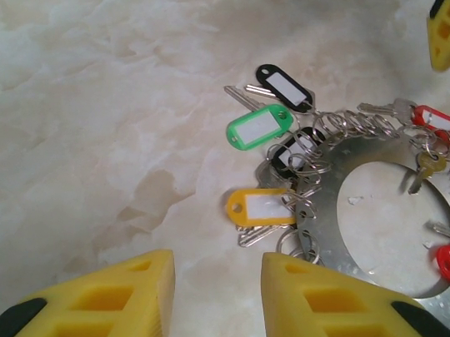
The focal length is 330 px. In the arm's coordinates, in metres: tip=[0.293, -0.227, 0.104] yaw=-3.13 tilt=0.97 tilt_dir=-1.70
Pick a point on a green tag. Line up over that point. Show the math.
Green tag: at (259, 126)
Spot straight below the gripper: (183, 292)
Offset right in the picture ≈ 0.045 m
Offset up in the picture ≈ 0.103 m
Picture right, in the arm's axes = (cos(yaw), sin(yaw)) = (cos(-3.13), sin(-3.13)) = (-1.000, -0.012)
Picture up, in the arm's axes = (-sin(yaw), cos(yaw)) = (0.012, -1.000)
Move = offset right × picture right + offset up × picture up = 0.045 × (-1.000, -0.012) + 0.103 × (0.012, -1.000) = (-0.044, -0.104) m
Goal = tip + move = (0.293, -0.227) + (-0.044, -0.104) = (0.249, -0.331) m
Length of the move = √((-0.044)² + (-0.104)²) = 0.113 m
Lined up already (within 0.02 m)? 0.113 ≥ 0.02, so no
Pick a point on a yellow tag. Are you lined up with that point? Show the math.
Yellow tag: at (261, 205)
Spot straight below the gripper: (183, 292)
Offset right in the picture ≈ 0.045 m
Offset up in the picture ≈ 0.048 m
Picture right, in the arm's axes = (cos(yaw), sin(yaw)) = (cos(-3.13), sin(-3.13)) = (-1.000, -0.012)
Picture up, in the arm's axes = (-sin(yaw), cos(yaw)) = (0.012, -1.000)
Move = offset right × picture right + offset up × picture up = 0.045 × (-1.000, -0.012) + 0.048 × (0.012, -1.000) = (-0.044, -0.049) m
Goal = tip + move = (0.293, -0.227) + (-0.044, -0.049) = (0.249, -0.276) m
Length of the move = √((-0.044)² + (-0.049)²) = 0.066 m
Lined up (within 0.02 m)? 0.066 ≥ 0.02, so no
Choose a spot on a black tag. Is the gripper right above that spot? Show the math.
Black tag: at (284, 86)
Spot straight below the gripper: (183, 292)
Offset right in the picture ≈ 0.066 m
Offset up in the picture ≈ 0.139 m
Picture right, in the arm's axes = (cos(yaw), sin(yaw)) = (cos(-3.13), sin(-3.13)) = (-1.000, -0.012)
Picture up, in the arm's axes = (-sin(yaw), cos(yaw)) = (0.012, -1.000)
Move = offset right × picture right + offset up × picture up = 0.066 × (-1.000, -0.012) + 0.139 × (0.012, -1.000) = (-0.064, -0.140) m
Goal = tip + move = (0.293, -0.227) + (-0.064, -0.140) = (0.229, -0.367) m
Length of the move = √((-0.064)² + (-0.140)²) = 0.154 m
Lined up (within 0.02 m)? 0.154 ≥ 0.02, so no
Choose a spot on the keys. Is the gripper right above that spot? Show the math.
Keys: at (241, 96)
Spot straight below the gripper: (183, 292)
Offset right in the picture ≈ 0.034 m
Offset up in the picture ≈ 0.129 m
Picture right, in the arm's axes = (cos(yaw), sin(yaw)) = (cos(-3.13), sin(-3.13)) = (-1.000, -0.012)
Picture up, in the arm's axes = (-sin(yaw), cos(yaw)) = (0.012, -1.000)
Move = offset right × picture right + offset up × picture up = 0.034 × (-1.000, -0.012) + 0.129 × (0.012, -1.000) = (-0.032, -0.129) m
Goal = tip + move = (0.293, -0.227) + (-0.032, -0.129) = (0.261, -0.356) m
Length of the move = √((-0.032)² + (-0.129)²) = 0.133 m
Lined up (within 0.02 m)? 0.133 ≥ 0.02, so no
